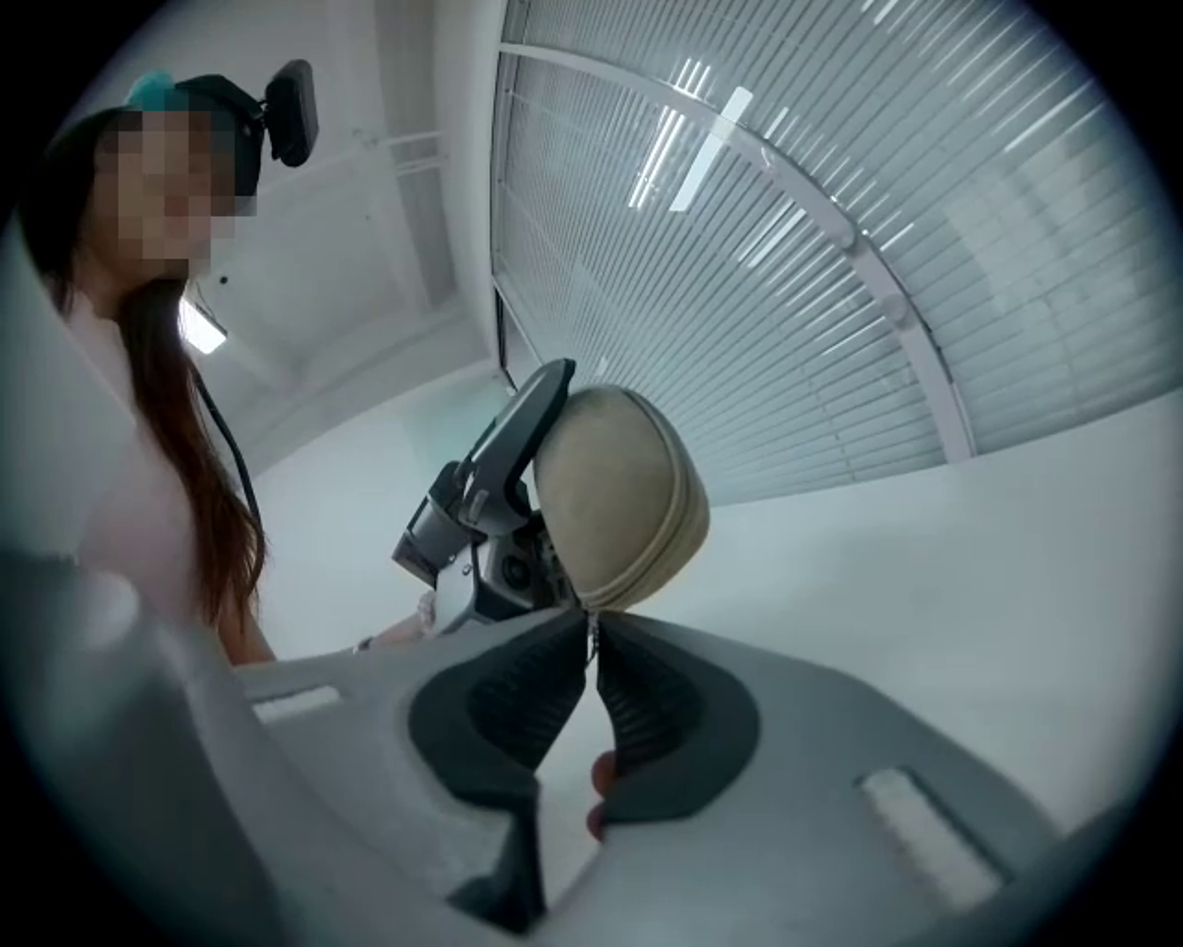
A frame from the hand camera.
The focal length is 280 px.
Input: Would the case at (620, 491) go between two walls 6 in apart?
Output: yes
